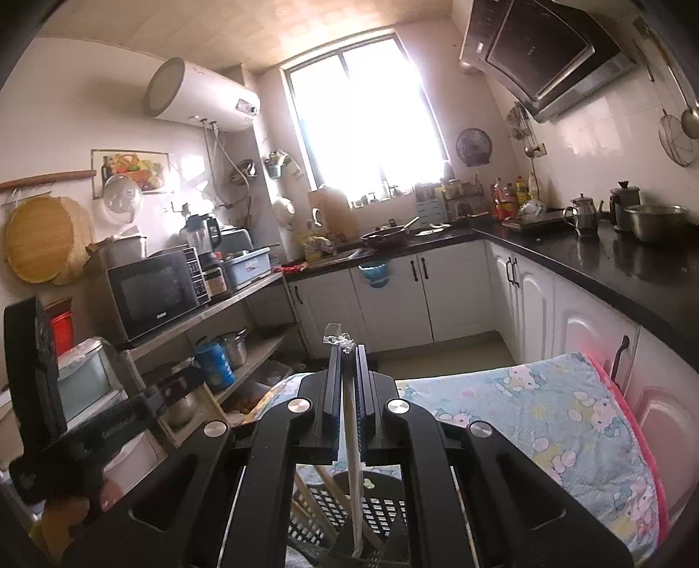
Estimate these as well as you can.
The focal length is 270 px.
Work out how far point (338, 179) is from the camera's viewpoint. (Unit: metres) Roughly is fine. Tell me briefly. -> 2.1 m from the camera.
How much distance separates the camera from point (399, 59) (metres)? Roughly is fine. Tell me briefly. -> Roughly 1.7 m.
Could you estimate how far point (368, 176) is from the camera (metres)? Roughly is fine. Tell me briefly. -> The camera is 2.1 m from point (368, 176).
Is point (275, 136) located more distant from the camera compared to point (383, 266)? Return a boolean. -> True
